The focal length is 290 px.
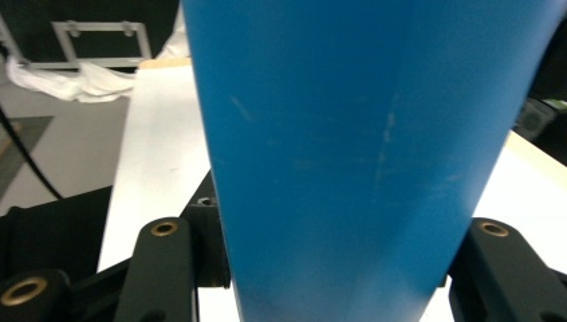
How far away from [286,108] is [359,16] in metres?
0.015

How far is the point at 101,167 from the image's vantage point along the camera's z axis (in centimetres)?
126.9

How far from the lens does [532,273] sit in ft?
0.193

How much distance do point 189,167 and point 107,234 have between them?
0.351ft

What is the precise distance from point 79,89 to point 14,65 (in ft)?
1.506

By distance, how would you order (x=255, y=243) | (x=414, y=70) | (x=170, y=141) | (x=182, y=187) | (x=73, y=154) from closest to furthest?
(x=414, y=70), (x=255, y=243), (x=182, y=187), (x=170, y=141), (x=73, y=154)

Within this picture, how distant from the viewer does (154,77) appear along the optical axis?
493mm

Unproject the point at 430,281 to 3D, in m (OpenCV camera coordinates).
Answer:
(0.035, 0.029, 0.069)

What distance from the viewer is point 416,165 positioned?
46 millimetres

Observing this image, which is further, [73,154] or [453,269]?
[73,154]

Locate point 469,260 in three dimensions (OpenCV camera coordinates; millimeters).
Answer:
(44, 23, 68)

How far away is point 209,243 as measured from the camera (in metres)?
0.081

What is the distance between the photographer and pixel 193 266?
63 mm

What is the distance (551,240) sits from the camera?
0.953 feet

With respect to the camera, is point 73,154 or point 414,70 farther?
point 73,154

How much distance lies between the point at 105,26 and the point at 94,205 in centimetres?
173.3

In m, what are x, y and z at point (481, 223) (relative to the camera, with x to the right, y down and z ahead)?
(0.052, 0.016, 0.076)

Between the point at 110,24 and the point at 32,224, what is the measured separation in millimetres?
1738

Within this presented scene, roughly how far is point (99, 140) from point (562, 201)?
1628 millimetres

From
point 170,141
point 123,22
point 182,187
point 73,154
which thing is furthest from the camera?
point 123,22

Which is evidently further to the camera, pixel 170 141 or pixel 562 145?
pixel 562 145

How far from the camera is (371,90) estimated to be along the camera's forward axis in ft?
0.128

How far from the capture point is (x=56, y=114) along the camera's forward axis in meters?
1.550
